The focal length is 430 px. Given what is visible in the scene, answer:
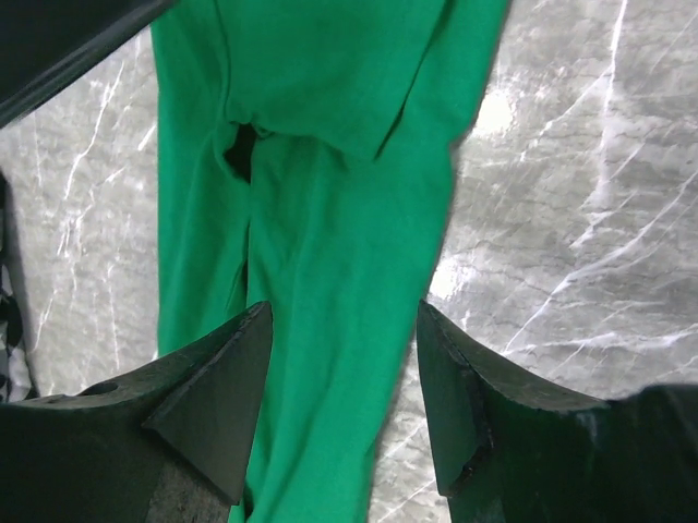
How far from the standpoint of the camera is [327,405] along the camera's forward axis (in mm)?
274

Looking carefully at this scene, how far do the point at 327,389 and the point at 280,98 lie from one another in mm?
173

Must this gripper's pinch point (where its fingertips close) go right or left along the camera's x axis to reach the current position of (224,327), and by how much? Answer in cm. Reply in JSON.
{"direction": "left", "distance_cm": 3.1}

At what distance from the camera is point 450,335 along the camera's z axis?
11.0cm

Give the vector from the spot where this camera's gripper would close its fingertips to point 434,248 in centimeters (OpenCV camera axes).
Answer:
(4.5, -2.4, 7.1)

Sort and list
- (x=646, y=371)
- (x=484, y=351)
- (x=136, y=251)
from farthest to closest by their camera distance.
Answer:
1. (x=136, y=251)
2. (x=646, y=371)
3. (x=484, y=351)

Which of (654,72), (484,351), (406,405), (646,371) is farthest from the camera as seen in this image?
(406,405)

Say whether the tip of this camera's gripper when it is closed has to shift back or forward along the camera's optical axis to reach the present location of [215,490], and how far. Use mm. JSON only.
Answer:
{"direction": "back", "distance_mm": 58}

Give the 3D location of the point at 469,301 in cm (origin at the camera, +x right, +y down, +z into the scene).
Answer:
(5.8, 2.2, 22.3)

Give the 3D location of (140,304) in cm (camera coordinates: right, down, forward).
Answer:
(-17.4, 3.6, 34.0)

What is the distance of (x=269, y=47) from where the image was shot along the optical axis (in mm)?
216

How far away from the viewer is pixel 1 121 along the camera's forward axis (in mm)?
103

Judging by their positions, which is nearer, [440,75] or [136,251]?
[440,75]

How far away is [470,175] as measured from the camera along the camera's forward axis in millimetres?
208

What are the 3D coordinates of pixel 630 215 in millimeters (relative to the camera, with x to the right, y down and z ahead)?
(118, -19, 183)

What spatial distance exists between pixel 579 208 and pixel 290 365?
18.8 cm

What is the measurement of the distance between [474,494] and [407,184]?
163mm

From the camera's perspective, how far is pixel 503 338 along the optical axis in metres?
0.220

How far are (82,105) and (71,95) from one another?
0.044 ft

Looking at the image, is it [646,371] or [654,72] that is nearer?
[654,72]

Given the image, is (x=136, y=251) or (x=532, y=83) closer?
(x=532, y=83)

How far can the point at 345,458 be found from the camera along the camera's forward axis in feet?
0.910

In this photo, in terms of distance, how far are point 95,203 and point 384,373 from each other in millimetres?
263

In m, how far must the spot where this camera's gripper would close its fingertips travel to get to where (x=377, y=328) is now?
0.096

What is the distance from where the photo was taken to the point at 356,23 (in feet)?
0.678

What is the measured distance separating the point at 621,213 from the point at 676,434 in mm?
181

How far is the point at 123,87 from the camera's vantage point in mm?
293
